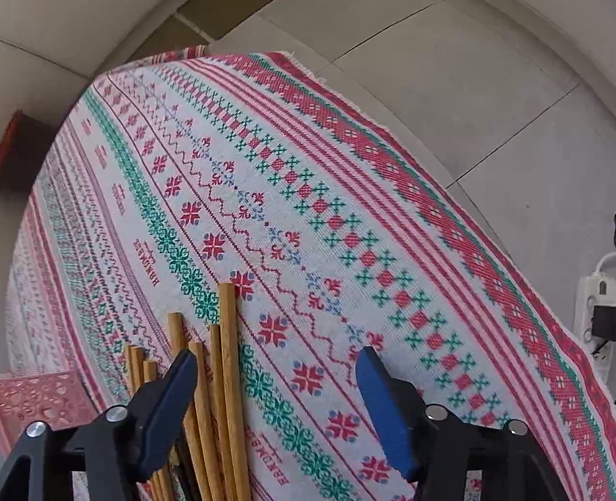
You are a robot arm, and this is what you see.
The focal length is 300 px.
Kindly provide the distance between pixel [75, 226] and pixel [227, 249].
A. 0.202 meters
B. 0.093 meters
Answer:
A. 0.202 meters
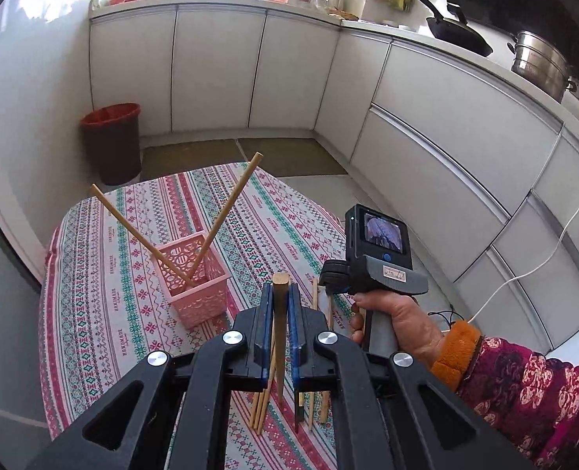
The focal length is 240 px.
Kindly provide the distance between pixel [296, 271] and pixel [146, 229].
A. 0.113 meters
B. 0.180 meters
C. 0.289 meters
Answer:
C. 0.289 meters
